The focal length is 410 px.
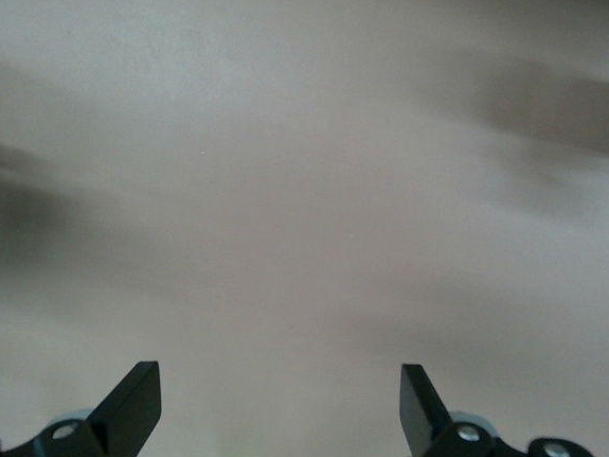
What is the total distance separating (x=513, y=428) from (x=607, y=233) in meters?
0.34

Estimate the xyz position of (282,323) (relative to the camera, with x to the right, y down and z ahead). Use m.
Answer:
(-0.035, 0.149, 0.644)

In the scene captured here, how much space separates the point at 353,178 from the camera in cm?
59.3

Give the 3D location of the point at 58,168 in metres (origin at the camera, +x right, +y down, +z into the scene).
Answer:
(-0.372, -0.091, 0.621)

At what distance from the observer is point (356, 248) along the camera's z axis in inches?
24.12

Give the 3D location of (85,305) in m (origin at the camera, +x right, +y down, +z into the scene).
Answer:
(-0.353, 0.124, 0.663)

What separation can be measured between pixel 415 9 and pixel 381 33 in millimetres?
54

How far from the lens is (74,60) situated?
58.8cm

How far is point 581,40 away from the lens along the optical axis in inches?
21.07

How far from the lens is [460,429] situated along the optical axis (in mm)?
107

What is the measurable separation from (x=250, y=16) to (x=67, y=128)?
0.32 m

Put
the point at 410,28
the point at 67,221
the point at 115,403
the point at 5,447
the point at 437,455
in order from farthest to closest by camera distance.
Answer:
1. the point at 5,447
2. the point at 67,221
3. the point at 410,28
4. the point at 115,403
5. the point at 437,455

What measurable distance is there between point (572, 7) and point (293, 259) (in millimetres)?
510

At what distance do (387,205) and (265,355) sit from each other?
1.003 feet

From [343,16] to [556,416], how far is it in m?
0.69

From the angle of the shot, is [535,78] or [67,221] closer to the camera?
[535,78]

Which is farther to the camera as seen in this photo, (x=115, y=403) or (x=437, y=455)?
(x=115, y=403)

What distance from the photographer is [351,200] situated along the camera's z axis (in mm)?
600

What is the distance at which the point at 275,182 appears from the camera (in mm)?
602

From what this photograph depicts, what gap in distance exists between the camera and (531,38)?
539 mm

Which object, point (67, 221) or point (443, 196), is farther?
point (67, 221)

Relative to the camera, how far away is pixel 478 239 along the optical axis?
59.7 centimetres

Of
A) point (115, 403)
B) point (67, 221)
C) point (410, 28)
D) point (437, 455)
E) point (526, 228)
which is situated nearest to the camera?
point (437, 455)
